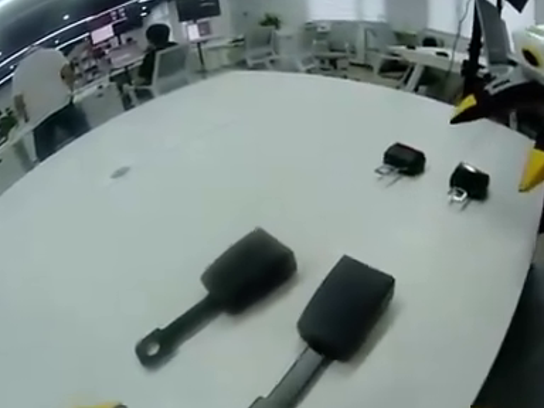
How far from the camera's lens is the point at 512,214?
30.1 centimetres

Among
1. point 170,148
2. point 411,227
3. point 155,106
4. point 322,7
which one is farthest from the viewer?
point 322,7

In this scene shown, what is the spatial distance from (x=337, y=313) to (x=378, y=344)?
1.71 inches

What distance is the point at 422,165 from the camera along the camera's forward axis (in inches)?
15.14

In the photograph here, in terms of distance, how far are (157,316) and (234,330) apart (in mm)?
75

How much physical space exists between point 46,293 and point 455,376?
0.425 meters

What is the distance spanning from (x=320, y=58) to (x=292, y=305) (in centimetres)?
401.3

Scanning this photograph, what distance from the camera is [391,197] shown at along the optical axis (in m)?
0.342

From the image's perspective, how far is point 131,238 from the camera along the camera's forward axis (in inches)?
12.95

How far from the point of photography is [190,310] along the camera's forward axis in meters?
0.236

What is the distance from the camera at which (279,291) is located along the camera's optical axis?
0.826 feet

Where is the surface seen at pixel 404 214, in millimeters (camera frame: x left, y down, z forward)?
(-148, 8, 316)

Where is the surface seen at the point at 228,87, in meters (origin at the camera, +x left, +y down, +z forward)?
(0.129, -0.351, 0.845)

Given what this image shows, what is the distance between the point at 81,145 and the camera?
0.686 m

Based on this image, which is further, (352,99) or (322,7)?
(322,7)

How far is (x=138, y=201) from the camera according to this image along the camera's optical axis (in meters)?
0.391

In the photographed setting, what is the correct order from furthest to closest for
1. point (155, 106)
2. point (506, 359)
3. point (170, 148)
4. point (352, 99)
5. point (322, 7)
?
1. point (322, 7)
2. point (155, 106)
3. point (352, 99)
4. point (170, 148)
5. point (506, 359)

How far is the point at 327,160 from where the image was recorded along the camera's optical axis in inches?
16.56

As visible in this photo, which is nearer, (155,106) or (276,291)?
(276,291)

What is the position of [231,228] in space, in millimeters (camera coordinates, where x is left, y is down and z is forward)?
(44, 26, 325)

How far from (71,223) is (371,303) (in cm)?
42.1

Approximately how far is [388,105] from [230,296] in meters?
0.556

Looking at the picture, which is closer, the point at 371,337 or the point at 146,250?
the point at 371,337
